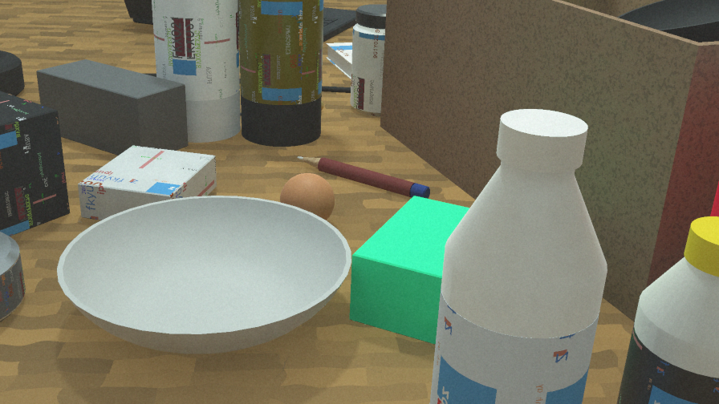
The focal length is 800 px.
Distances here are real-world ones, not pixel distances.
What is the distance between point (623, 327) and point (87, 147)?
1.581ft

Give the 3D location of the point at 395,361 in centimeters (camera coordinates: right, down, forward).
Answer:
(2.0, 8.7, 43.7)

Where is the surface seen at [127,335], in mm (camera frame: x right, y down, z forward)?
(-115, 66, 395)

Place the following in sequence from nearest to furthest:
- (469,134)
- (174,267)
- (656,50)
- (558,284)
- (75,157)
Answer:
(558,284) < (656,50) < (174,267) < (469,134) < (75,157)

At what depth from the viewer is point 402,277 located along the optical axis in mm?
445

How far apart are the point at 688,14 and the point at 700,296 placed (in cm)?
40.2

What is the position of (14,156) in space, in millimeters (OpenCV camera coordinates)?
(-232, -31, 537)

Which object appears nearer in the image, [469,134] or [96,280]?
[96,280]

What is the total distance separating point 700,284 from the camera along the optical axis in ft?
1.030

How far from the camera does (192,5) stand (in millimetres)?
683

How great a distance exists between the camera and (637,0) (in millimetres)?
798

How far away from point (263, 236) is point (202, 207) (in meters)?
0.046

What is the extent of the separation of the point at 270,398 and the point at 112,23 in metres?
0.909

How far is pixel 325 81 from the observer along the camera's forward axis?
93.8 cm

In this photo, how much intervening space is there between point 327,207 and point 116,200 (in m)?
0.151

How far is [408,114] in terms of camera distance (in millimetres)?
733

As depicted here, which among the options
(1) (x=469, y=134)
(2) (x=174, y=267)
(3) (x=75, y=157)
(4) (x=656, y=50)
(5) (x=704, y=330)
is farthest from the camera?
(3) (x=75, y=157)

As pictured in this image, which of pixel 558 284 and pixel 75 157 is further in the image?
pixel 75 157

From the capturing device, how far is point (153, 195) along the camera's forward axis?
22.08 inches

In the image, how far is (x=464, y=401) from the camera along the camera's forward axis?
30.1cm

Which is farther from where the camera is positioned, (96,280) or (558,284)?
(96,280)

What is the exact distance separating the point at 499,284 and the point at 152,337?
193 mm

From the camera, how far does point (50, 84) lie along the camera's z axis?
2.348 feet
